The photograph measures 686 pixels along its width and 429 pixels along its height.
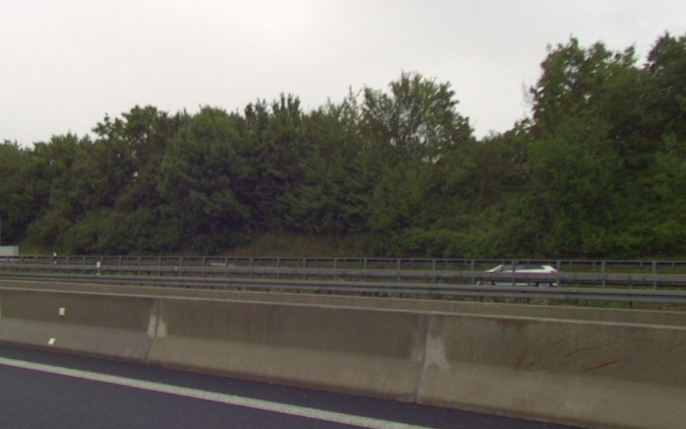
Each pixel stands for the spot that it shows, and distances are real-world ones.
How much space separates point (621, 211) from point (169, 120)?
39.4 m

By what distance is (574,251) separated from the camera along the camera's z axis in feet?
142

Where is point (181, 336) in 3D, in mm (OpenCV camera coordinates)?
(-1884, 1385, 8702)

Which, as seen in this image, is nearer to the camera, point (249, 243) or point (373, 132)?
point (249, 243)

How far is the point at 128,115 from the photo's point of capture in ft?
222

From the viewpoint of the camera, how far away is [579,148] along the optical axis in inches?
1704

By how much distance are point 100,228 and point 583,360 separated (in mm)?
60695

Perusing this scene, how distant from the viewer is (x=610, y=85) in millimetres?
45221

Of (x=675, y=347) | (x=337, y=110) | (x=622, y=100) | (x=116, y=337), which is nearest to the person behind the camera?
(x=675, y=347)

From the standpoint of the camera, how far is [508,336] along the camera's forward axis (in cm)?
690

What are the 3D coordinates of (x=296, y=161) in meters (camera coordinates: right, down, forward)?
(-3.60, -3.84, 56.48)

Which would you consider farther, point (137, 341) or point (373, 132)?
point (373, 132)

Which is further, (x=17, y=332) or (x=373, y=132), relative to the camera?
(x=373, y=132)

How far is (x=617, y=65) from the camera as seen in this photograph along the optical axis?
1839 inches

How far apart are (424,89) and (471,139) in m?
5.70

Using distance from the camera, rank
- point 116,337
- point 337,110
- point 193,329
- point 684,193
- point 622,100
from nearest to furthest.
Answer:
point 193,329, point 116,337, point 684,193, point 622,100, point 337,110

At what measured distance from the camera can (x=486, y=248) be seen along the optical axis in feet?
148

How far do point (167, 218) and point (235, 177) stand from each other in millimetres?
6208

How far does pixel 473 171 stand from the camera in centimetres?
4986

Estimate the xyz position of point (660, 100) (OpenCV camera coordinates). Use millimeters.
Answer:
(16953, -6038, 45442)

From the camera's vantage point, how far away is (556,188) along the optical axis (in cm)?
4353

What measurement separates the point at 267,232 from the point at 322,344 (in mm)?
49208

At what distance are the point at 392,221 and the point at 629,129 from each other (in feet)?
45.6
